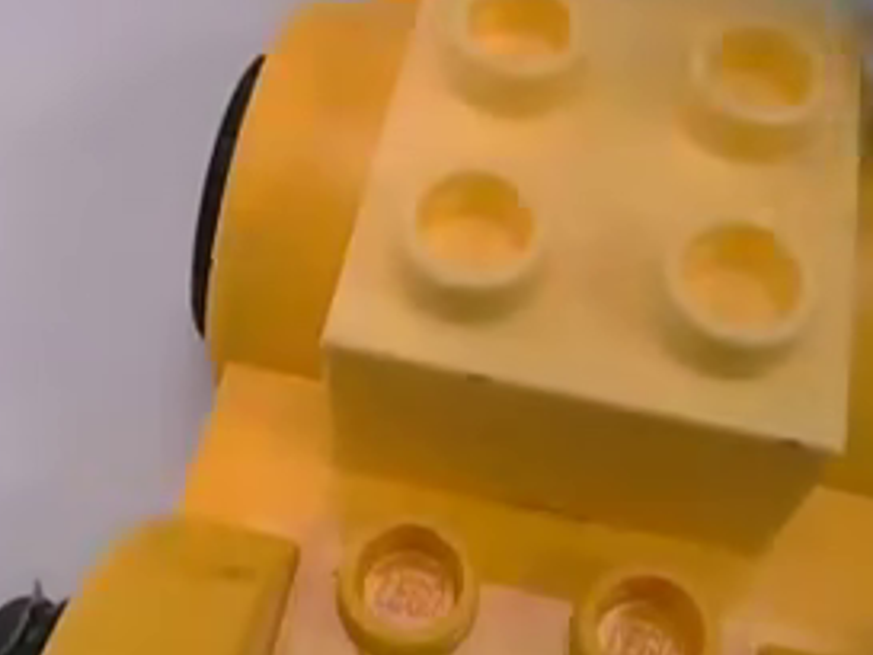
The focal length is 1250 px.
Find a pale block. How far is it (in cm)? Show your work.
Pixel: (593, 209)
Edges: (367, 195), (850, 274)
Apparent size = √((850 - 367)² + (274 - 195)²) = 489 px
True size ≈ 2.9 cm
Distance from the camera = focal length · true size / apparent size = 1250 · 2.9 / 489 = 7.4 cm
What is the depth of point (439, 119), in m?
0.078
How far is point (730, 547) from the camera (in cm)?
8.2
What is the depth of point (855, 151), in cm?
7.9
